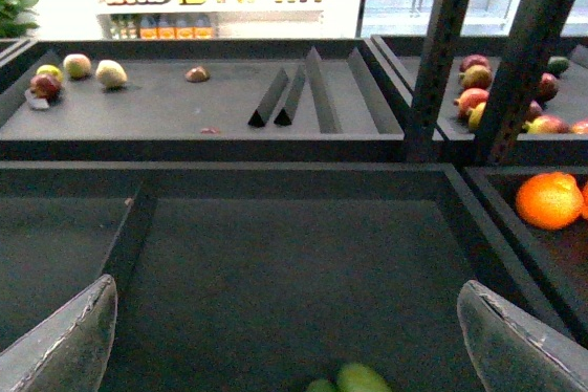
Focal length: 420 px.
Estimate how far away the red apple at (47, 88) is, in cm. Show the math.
Physical size ≈ 8.3 cm
Endpoints: (35, 75), (55, 96)
Size in the image = √((55 - 35)² + (96 - 75)²) = 29 px
Depth = focal length · physical size / size in the image = 420 · 8.3 / 29 = 120.2 cm
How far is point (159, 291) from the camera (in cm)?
64.7
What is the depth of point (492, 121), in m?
0.774
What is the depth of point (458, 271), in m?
0.678
